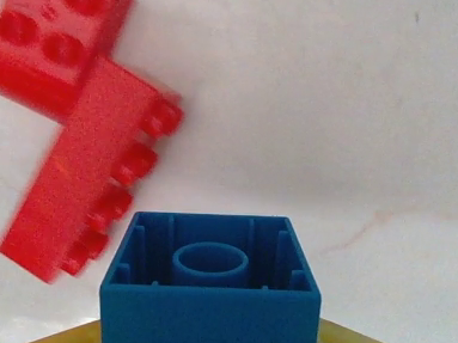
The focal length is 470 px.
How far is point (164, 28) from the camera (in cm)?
14.9
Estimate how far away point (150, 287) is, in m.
0.07
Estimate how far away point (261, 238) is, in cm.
9.7
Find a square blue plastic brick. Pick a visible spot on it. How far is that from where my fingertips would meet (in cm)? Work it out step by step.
Where the fingertips would meet: at (205, 342), depth ≈ 9.4 cm
Square blue plastic brick: at (209, 296), depth ≈ 6.9 cm
Ahead = object depth - fingertip depth = 6.9 - 9.4 = -2.5 cm
Right of the fingertips ≈ 0.0 cm
Down from the fingertips ≈ -1.6 cm
Distance = √(ahead² + right² + down²) = √((-2.5)² + 0.0² + (-1.6)²) = 3.0 cm
